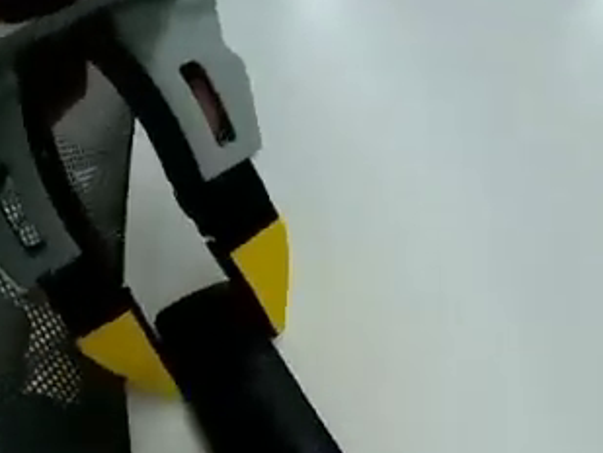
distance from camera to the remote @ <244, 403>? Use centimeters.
Roughly 13.1 centimeters.

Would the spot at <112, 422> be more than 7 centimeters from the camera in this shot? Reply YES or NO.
YES.

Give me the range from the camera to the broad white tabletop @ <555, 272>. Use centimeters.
Roughly 18.0 centimeters.

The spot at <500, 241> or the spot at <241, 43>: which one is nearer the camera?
The spot at <500, 241>.

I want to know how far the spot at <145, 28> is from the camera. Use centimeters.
Roughly 9.6 centimeters.

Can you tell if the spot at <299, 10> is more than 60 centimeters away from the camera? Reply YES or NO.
NO.

